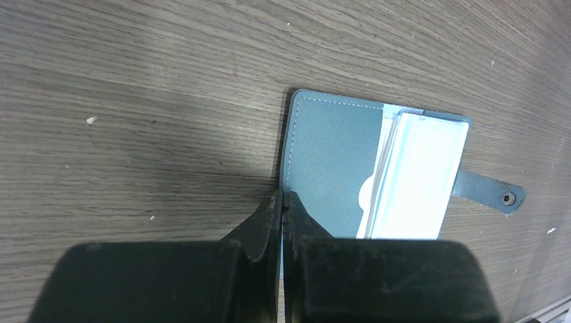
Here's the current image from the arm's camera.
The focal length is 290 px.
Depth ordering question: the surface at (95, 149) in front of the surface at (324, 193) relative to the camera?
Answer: yep
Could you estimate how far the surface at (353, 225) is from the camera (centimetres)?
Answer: 18.5cm
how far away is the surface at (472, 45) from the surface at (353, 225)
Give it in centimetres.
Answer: 14.9cm
